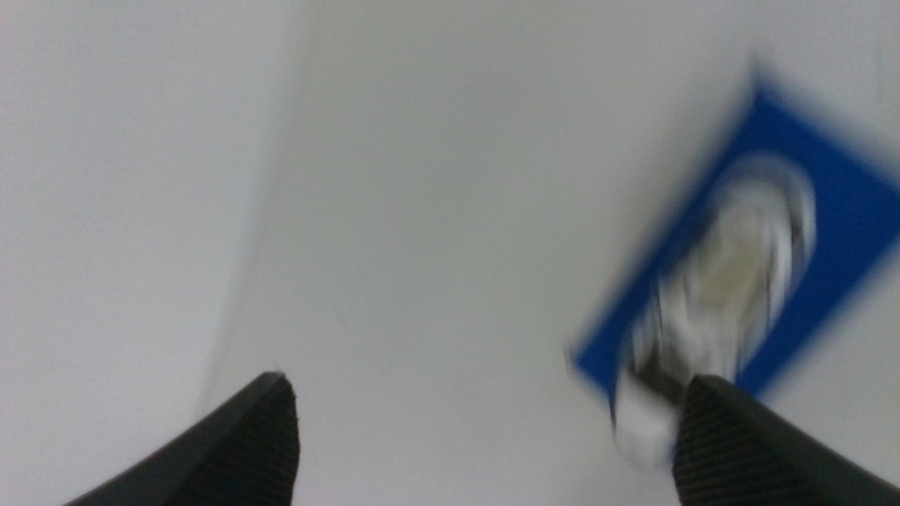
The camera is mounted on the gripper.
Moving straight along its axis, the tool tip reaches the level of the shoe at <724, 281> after 16.7 cm.
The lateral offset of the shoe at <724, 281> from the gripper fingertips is 11.8 cm right.
